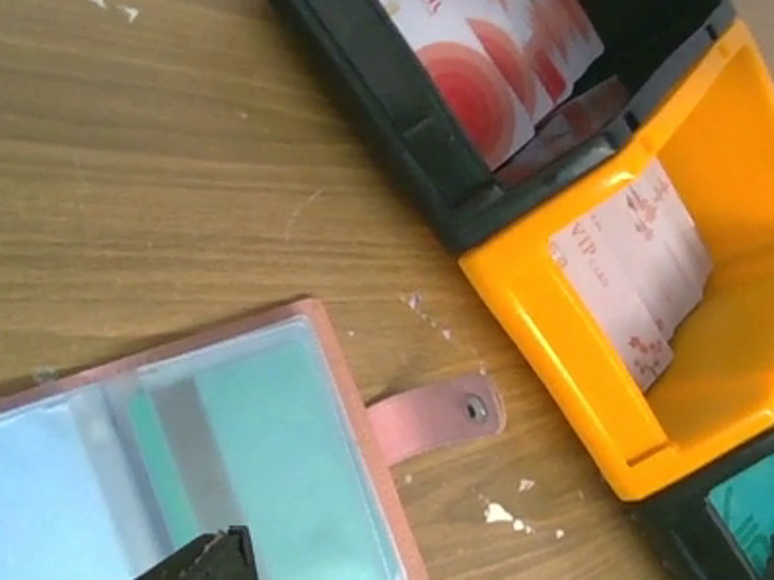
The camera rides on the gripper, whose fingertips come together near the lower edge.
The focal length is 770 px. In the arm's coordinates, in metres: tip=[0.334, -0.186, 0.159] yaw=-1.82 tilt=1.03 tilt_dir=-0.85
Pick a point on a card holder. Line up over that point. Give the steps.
Card holder: at (115, 493)
Where the gripper would land: (119, 576)
Offset right in the image ≈ -0.007 m
Offset up in the image ≈ 0.020 m
Image right, in the arm's axes = (cos(yaw), sin(yaw)) = (cos(-1.82), sin(-1.82)) = (-0.247, -0.969)
Image up, in the arm's axes = (-sin(yaw), cos(yaw)) = (0.969, -0.247)
Move = offset right * image right + offset up * image up = -0.007 * (-0.247, -0.969) + 0.020 * (0.969, -0.247) = (0.021, 0.002) m
Goal = tip + move = (0.334, -0.186) + (0.021, 0.002) = (0.355, -0.184) m
Length of the move = sqrt(0.021^2 + 0.002^2) = 0.021 m
Already lined up (within 0.02 m)? 0.021 >= 0.02, so no
